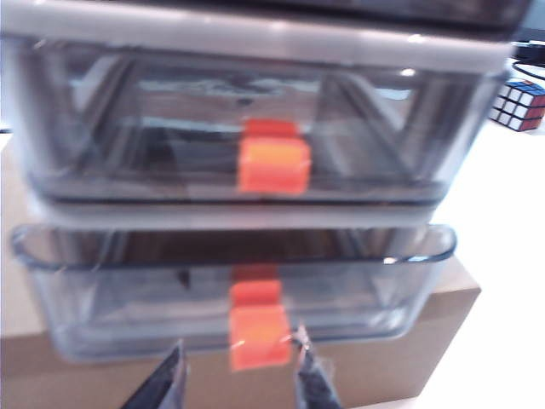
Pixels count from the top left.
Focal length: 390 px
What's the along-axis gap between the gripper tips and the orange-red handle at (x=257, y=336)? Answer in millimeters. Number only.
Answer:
15
